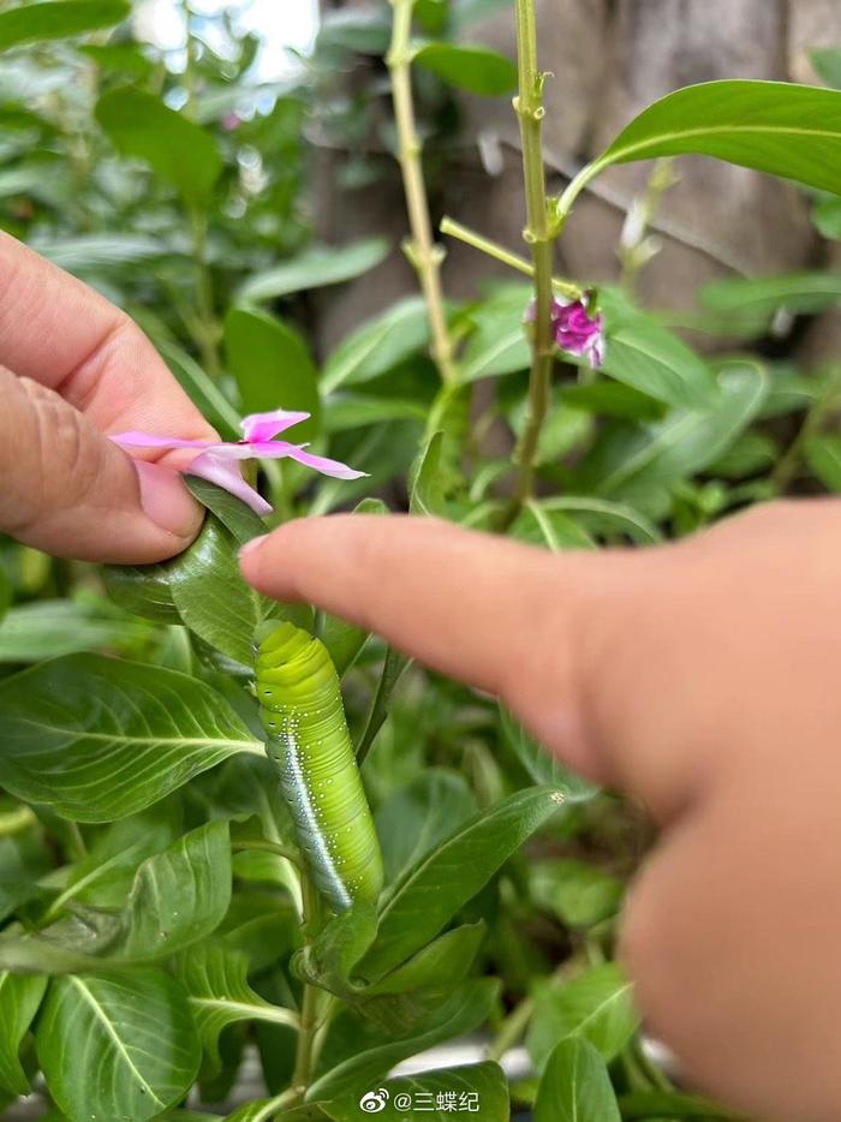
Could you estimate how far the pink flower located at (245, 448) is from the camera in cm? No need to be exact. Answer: Depth: 26 centimetres.
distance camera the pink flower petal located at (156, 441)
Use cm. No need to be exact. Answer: It's about 27 centimetres away.
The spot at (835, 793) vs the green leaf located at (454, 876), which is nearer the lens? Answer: That would be the spot at (835, 793).
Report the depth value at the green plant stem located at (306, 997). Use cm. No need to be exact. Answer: I'd estimate 28 centimetres.
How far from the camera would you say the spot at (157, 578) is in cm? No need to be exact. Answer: Its depth is about 27 centimetres.
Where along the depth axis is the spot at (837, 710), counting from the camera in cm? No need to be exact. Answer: Maybe 17 centimetres.
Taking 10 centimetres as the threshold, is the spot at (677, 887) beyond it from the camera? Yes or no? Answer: Yes.
